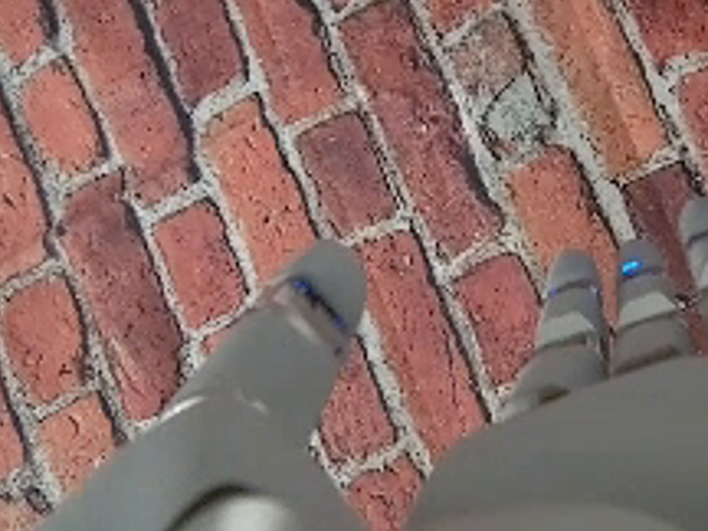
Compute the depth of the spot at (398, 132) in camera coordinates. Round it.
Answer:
About 57 cm.
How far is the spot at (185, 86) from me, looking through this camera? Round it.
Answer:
About 63 cm.
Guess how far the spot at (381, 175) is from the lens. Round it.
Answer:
About 57 cm.
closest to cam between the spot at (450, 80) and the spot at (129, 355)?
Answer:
The spot at (450, 80).
